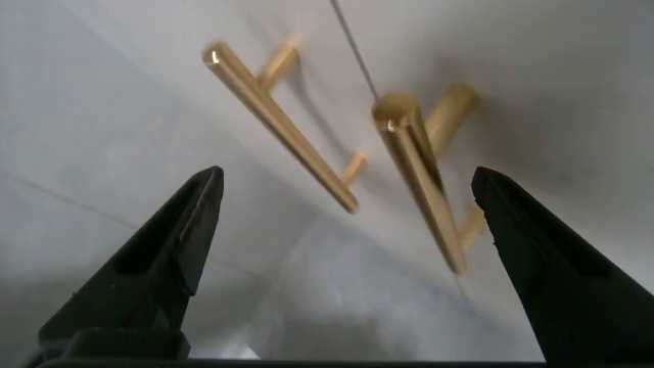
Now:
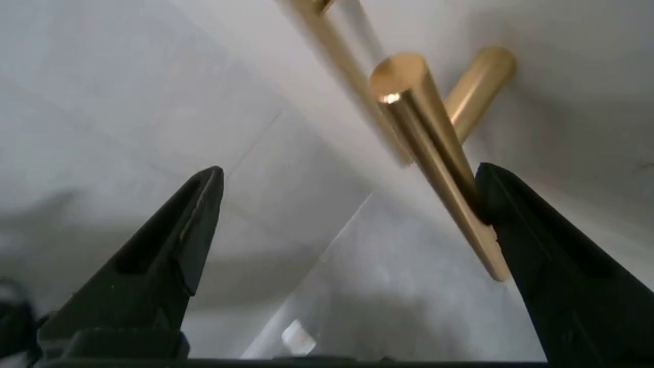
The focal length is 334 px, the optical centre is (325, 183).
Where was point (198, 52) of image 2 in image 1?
[134, 89]
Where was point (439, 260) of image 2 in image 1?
[388, 277]
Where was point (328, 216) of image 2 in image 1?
[278, 242]
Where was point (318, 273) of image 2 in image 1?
[270, 301]
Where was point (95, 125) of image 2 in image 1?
[15, 168]
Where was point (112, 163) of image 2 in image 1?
[37, 207]
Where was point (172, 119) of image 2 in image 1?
[106, 157]
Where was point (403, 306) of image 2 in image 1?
[356, 326]
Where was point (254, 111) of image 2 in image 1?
[197, 145]
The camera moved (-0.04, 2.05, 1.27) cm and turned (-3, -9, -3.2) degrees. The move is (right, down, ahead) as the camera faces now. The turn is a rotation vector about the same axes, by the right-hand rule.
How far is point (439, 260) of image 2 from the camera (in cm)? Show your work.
In image 1: (388, 277)
Lens distortion: small
With the camera's turn undone = (388, 277) rotated by (3, 9, 3.2) degrees = (438, 267)
Shift in y = 267 - 260 = 7 px, too small to triangulate
Depth by eye: about 74.4 cm
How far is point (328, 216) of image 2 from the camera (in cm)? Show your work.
In image 1: (278, 242)
Lens distortion: small
With the camera's turn undone = (278, 242) rotated by (3, 9, 3.2) degrees = (328, 222)
Shift in y = 222 - 216 = 6 px, too small to triangulate
Depth by eye: about 85.8 cm
